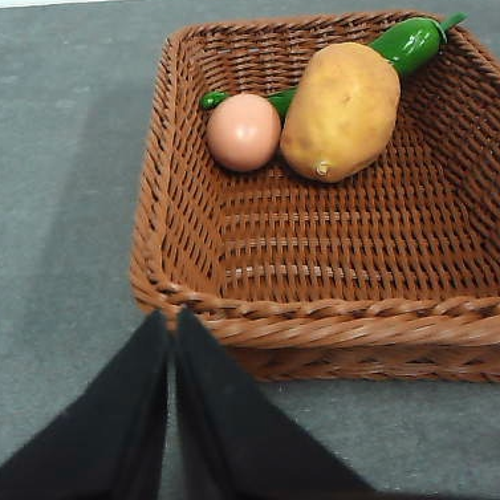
How wide is the small pale pink fruit at pixel (244,133) from the gripper's point of view? Roughly is fine.
Answer:
41 mm
Depth-wise, which is further back, the green pepper or the wicker basket?
Answer:
the green pepper
Along the viewing direction, how far away is the small pale pink fruit at pixel (244,133)? Roughly is fine.
Answer:
335 mm
Between the wicker basket at pixel (188,261) and the orange-brown rounded fruit at pixel (341,110), what's the distance? Roughly is fine.
Answer:
116 mm
